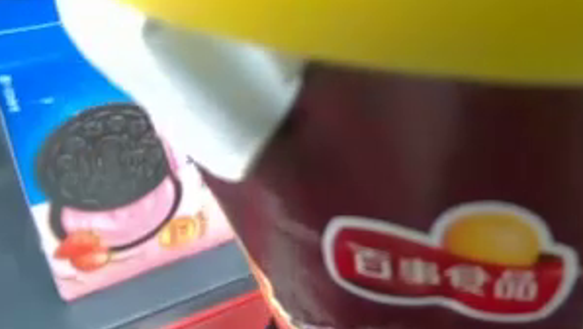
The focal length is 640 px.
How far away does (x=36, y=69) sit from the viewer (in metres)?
0.268

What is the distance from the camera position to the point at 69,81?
275 mm

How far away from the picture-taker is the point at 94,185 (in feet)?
0.983

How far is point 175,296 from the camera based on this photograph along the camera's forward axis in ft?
1.103

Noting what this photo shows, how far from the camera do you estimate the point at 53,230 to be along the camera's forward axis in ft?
0.996

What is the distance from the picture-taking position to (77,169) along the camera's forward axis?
0.292 m

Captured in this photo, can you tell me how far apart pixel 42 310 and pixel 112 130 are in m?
0.101

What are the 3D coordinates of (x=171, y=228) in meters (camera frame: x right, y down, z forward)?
(-0.057, 0.032, 0.335)

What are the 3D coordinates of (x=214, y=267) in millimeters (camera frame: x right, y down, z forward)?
(-39, 55, 353)

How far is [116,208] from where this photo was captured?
0.312m

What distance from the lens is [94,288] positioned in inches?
13.01

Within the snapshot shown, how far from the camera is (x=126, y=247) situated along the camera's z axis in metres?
0.327

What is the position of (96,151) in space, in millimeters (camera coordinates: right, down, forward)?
(-79, -4, 293)
